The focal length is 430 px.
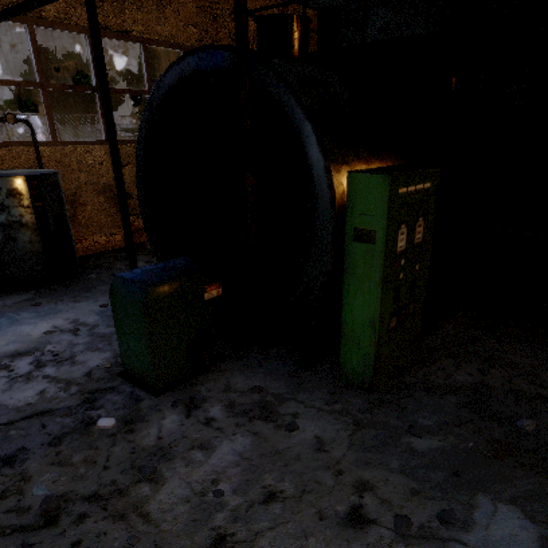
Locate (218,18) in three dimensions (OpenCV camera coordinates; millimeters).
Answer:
(-1565, -7303, 13698)

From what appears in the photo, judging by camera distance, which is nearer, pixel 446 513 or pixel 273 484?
pixel 446 513

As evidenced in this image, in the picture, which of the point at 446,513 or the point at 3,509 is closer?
the point at 446,513

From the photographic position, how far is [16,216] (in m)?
8.48

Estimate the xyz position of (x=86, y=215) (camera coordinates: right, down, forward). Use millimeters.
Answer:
(-4727, -1382, 11463)

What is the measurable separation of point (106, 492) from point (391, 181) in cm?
382

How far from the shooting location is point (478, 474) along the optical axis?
141 inches

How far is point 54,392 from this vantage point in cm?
514

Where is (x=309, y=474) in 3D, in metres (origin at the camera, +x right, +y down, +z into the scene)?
(0.33, 1.82, 3.66)

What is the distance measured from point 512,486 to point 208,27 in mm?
13915

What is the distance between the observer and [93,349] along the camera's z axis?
6.22 meters

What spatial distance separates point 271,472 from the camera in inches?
146

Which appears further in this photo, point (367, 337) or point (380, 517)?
point (367, 337)

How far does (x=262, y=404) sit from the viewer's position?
4.74 metres

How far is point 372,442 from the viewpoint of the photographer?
4047mm

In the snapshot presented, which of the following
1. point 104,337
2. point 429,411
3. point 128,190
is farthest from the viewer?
point 128,190

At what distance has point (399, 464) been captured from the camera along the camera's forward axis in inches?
147

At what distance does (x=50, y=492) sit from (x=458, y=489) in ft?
11.6

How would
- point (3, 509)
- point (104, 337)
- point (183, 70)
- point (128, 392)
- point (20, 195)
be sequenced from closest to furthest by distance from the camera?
1. point (3, 509)
2. point (128, 392)
3. point (183, 70)
4. point (104, 337)
5. point (20, 195)

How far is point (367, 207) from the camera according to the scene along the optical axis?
173 inches

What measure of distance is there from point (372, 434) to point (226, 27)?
44.0 ft

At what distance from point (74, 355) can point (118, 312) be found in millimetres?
1526

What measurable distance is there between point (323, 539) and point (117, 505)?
172 cm
